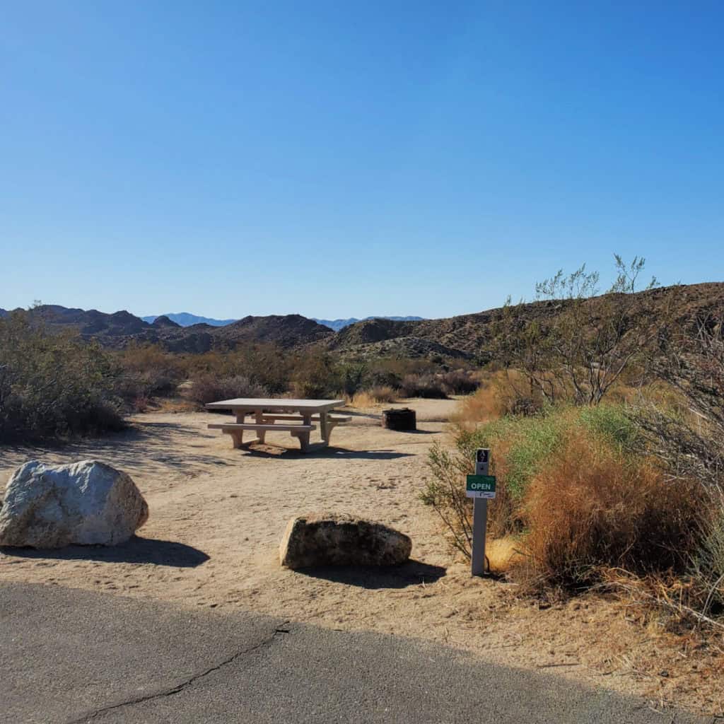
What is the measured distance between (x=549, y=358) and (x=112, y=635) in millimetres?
10243

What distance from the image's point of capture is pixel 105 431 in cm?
1454

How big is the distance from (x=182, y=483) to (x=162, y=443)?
3.97 m

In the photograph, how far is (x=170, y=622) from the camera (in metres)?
4.43

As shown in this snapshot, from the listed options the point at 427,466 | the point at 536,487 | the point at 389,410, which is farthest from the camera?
the point at 389,410

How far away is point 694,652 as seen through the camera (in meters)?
3.77

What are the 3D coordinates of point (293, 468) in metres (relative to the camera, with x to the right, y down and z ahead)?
(-1.05, 1.63, 10.98)

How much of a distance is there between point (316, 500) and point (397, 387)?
17392mm

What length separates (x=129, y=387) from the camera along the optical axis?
20281 mm

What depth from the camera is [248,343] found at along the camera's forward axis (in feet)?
98.1

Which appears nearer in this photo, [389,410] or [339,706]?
[339,706]

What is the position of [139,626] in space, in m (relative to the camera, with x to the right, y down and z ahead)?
(-1.36, 1.61, 4.38)

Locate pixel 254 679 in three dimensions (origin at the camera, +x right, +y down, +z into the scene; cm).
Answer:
(-55, 162, 365)

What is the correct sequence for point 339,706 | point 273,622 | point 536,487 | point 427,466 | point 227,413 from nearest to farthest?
point 339,706, point 273,622, point 536,487, point 427,466, point 227,413

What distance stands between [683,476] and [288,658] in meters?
2.83

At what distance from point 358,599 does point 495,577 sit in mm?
1053

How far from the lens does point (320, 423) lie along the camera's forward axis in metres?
13.6

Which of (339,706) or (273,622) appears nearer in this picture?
(339,706)

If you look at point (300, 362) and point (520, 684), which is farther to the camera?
point (300, 362)

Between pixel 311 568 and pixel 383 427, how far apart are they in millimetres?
10549

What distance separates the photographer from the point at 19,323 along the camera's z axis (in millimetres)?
15766

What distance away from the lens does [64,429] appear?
1366 cm

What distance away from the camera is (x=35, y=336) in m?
16.2
